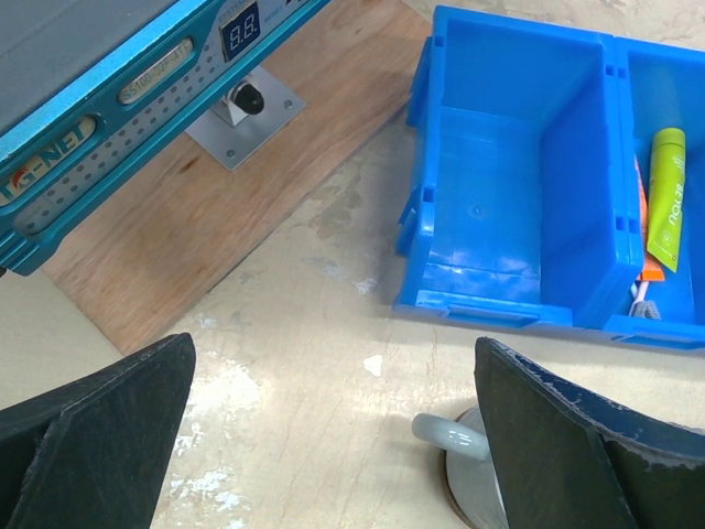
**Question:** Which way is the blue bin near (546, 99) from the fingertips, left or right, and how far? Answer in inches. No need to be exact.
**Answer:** right by 7 inches

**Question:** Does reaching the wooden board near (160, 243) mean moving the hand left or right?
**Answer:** left

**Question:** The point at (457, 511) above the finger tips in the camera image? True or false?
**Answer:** false

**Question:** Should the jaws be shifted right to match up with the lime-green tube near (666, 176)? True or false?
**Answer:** true

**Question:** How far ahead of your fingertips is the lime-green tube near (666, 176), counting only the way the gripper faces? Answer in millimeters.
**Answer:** 283 millimeters

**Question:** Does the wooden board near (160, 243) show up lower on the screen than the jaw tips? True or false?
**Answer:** false

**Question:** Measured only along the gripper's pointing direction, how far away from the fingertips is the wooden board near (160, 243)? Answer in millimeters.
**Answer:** 205 millimeters

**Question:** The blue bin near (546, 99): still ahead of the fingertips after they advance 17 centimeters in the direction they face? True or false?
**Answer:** true

